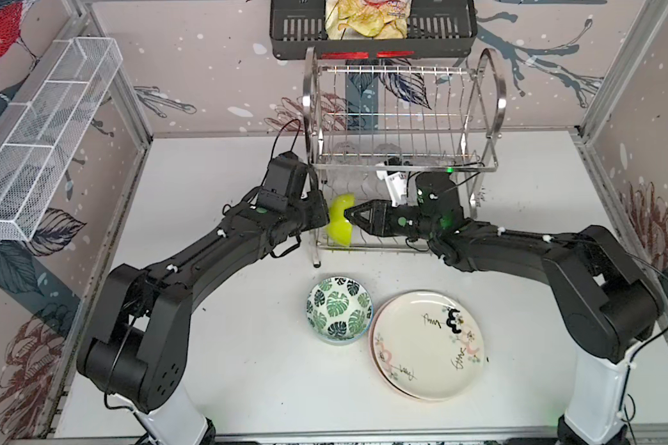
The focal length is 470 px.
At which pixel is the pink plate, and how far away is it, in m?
(373, 355), 0.825 m
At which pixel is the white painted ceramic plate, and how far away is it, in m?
(427, 346), 0.845 m
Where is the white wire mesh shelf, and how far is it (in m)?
(9, 201), 0.708 m
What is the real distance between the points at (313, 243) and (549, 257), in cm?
49.1
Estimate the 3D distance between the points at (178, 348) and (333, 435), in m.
0.432
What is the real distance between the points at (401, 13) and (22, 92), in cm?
69.1
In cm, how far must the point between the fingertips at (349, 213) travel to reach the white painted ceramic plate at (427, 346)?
28.3
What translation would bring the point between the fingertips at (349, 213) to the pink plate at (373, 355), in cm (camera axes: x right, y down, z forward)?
4.2, 24.5, -8.8
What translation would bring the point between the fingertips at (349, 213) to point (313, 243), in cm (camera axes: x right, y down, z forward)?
-7.1, 6.1, 1.6
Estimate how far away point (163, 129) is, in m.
1.264
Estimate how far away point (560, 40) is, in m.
1.081
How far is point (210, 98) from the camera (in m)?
1.192
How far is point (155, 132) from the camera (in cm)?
126.9
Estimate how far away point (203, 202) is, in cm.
110.8
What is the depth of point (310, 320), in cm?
83.4
